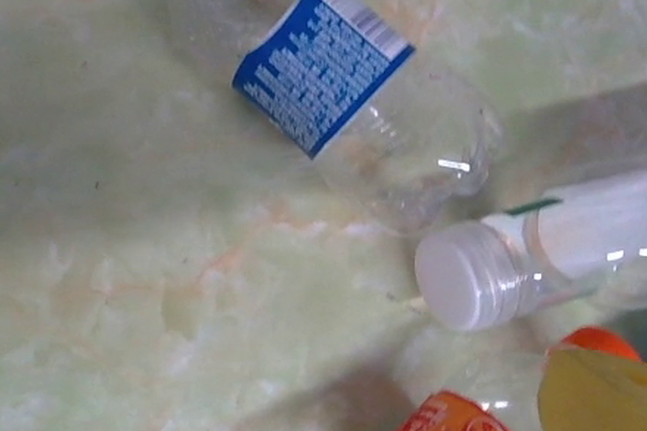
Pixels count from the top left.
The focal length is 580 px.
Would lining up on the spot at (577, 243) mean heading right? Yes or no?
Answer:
Yes.
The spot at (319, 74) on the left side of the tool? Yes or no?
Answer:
No.
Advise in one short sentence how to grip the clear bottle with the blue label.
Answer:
Grip it gently around the body, as the thin plastic could crush easily.
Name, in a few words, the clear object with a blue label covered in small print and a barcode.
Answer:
A clear plastic bottle
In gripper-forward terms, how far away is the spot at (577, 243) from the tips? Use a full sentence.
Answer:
Along the gripper's pointing direction, the spot at (577, 243) lies ahead of the fingertips by 11.3 cm.
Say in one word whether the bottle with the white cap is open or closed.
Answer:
Closed
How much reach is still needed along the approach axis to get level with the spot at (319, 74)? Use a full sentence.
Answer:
Counting only the direction the gripper points, the spot at (319, 74) is ahead of the jaw tips by 11.2 cm.
